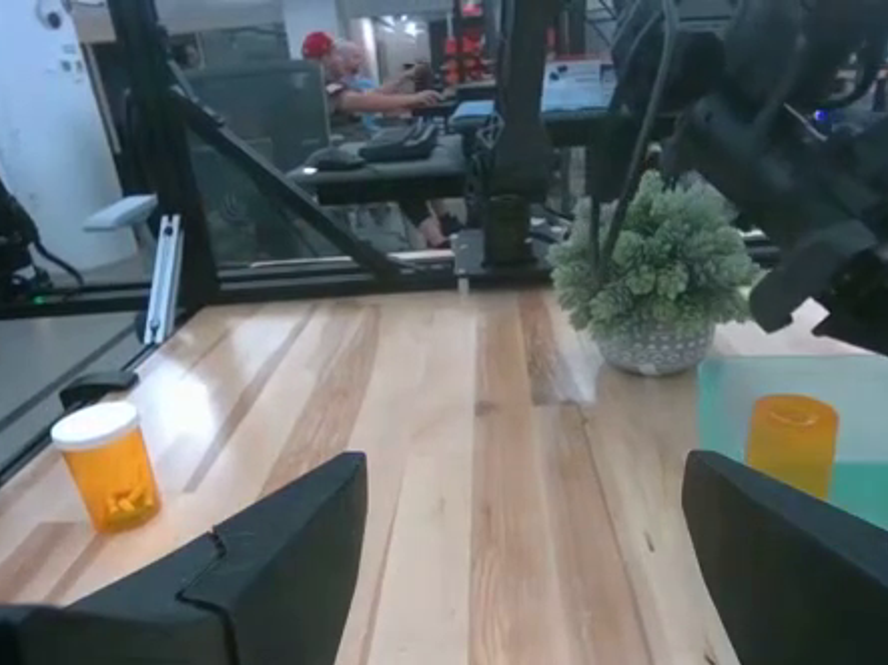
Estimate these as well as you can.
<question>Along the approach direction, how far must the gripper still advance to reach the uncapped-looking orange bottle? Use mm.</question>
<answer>180</answer>
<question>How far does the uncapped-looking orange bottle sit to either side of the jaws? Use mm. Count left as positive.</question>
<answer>-146</answer>
